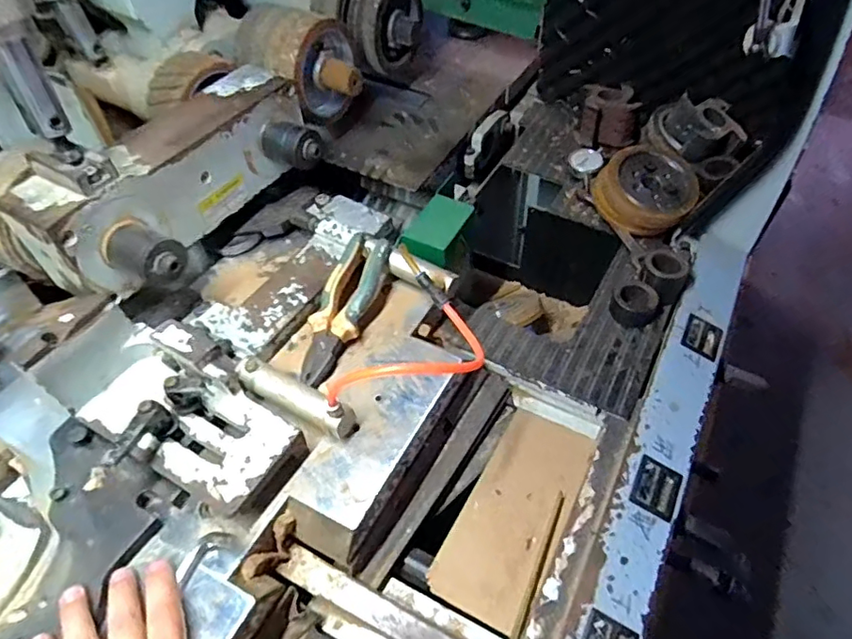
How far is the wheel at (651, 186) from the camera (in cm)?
82.8
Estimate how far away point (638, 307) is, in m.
0.713
